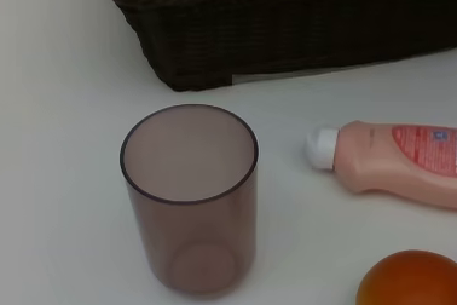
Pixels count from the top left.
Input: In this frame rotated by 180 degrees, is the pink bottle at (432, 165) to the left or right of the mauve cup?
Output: left
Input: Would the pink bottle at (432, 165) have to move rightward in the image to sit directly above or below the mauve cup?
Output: no
